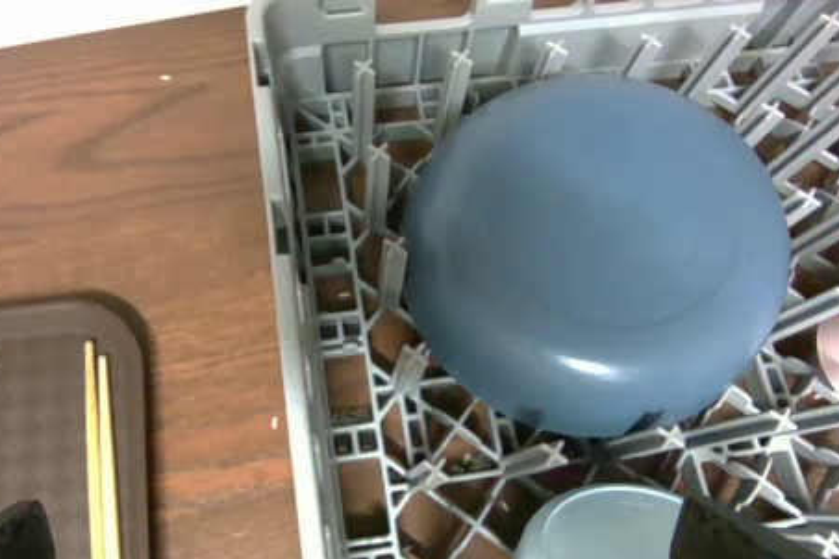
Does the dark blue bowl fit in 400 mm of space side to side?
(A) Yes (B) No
A
